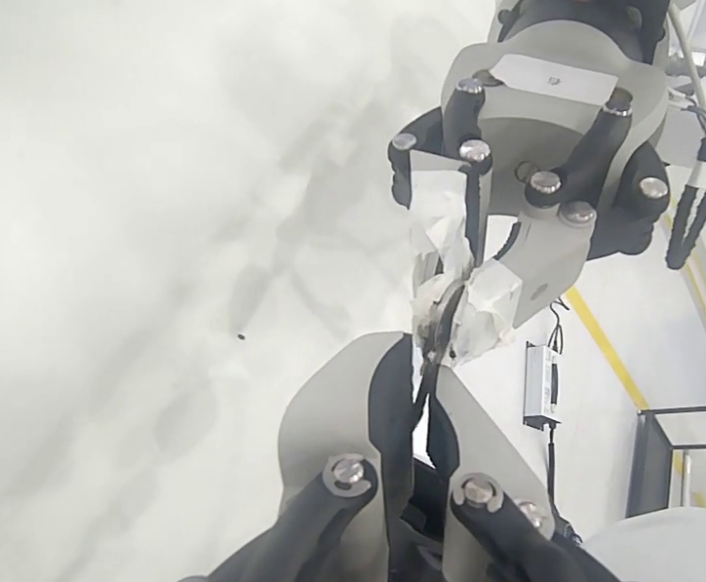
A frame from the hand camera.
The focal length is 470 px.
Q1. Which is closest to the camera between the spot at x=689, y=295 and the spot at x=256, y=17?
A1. It looks like the spot at x=256, y=17 is nearer.

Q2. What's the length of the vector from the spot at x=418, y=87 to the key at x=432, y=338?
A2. I'd say 10.1 in.

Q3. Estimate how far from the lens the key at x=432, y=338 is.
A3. The key at x=432, y=338 sits about 4.5 in away.

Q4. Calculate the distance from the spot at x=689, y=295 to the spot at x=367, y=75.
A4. Estimated: 154.8 in.

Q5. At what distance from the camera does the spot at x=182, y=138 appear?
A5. Somewhere near 7.8 in.

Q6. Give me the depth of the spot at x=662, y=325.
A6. Looks like 106.9 in.

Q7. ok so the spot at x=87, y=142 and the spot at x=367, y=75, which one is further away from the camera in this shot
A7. the spot at x=367, y=75

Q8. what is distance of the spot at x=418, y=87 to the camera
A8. Its depth is about 12.8 in.

